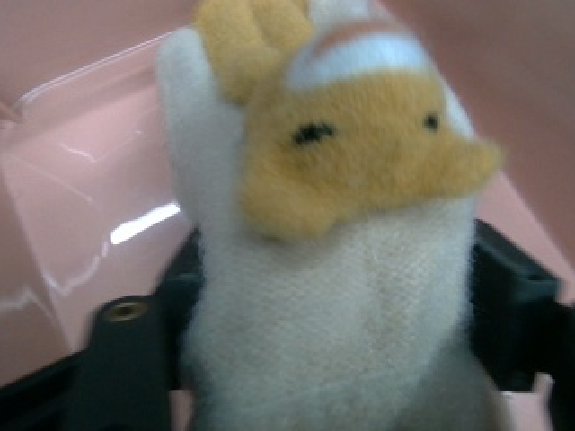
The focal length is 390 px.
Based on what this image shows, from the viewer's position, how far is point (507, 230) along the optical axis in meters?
0.151

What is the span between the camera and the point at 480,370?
0.076 m

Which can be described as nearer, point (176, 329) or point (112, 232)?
point (176, 329)

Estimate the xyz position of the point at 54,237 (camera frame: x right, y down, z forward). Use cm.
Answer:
(-8.9, 0.9, 15.3)

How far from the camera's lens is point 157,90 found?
0.169 metres

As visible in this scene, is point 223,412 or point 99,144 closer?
point 223,412

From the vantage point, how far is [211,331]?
72 millimetres

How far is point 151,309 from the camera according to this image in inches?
2.75

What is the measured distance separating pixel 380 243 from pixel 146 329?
1.71 inches

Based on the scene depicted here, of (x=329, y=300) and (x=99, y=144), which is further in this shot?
(x=99, y=144)

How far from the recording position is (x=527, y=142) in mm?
144

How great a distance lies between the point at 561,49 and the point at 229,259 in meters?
0.122

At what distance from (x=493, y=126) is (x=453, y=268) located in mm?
107

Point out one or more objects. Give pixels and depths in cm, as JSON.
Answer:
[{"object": "sock", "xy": [333, 270], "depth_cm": 7.1}]

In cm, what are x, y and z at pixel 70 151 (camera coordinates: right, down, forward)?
(-8.8, -2.6, 16.2)

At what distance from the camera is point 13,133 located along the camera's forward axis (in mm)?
163

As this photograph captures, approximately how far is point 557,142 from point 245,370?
0.436ft

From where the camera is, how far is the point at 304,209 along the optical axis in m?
0.071
